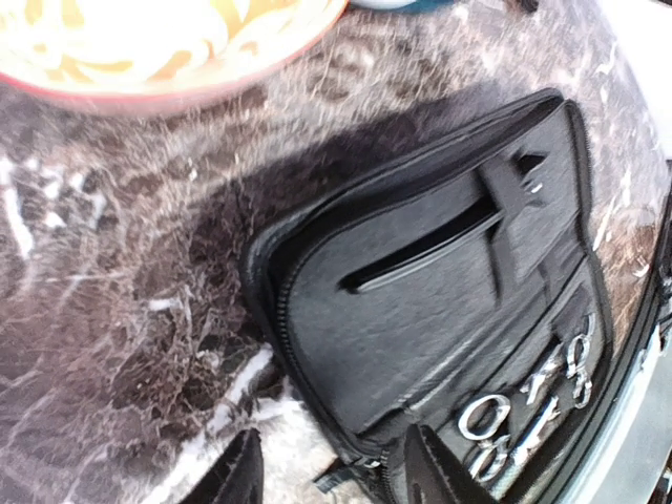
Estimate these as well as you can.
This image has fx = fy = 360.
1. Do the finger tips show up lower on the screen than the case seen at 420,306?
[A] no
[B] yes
B
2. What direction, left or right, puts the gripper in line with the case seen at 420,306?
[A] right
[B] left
A
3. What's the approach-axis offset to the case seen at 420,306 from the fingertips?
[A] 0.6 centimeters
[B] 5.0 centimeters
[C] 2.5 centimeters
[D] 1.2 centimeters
B
